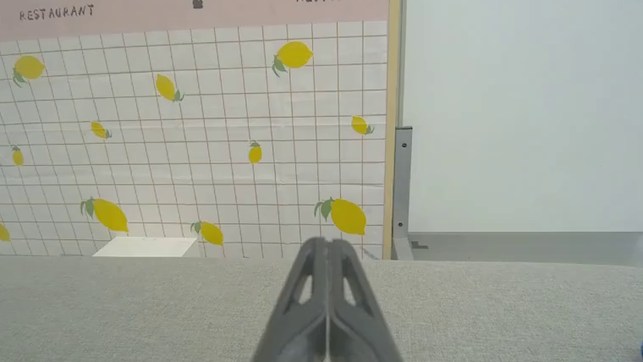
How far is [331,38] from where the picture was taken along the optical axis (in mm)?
841

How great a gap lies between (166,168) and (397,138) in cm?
53.3

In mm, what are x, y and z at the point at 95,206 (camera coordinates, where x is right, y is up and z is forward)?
(-562, -64, 1021)

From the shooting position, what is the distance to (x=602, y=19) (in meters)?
0.897

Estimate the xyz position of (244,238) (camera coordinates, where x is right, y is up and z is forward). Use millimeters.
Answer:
(-187, -138, 1000)

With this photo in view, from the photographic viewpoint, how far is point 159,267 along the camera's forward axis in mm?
458

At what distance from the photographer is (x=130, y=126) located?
93.9 cm

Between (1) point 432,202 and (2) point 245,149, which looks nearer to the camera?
(2) point 245,149

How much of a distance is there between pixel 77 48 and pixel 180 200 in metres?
0.389

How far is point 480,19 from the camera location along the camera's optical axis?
92.0 centimetres

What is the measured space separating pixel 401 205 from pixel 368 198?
0.403 ft

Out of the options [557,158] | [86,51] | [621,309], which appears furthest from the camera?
[557,158]

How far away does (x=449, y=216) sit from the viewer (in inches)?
42.51

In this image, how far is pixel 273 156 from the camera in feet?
3.040

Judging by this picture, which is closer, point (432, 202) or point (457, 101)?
point (457, 101)

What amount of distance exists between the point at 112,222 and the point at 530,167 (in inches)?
40.79

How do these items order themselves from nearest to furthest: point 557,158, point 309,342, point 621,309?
point 309,342 → point 621,309 → point 557,158

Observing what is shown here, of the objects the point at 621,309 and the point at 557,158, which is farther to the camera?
the point at 557,158

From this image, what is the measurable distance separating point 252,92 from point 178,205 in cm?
33.1

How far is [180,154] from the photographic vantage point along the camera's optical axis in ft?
3.116

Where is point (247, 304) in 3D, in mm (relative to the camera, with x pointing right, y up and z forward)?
(-68, -113, 377)

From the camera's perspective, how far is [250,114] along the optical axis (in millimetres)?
905

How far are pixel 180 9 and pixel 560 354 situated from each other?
33.70 inches
